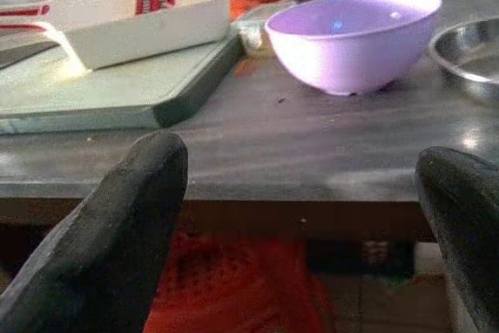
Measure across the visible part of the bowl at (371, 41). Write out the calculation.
True span ~ 11.9 cm
Endpoints: (274, 52), (433, 34)
Apparent span = sqrt((433 - 274)**2 + (52 - 34)**2) = 160 px
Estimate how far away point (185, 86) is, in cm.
33.4
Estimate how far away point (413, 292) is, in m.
0.91
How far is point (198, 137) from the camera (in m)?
0.29
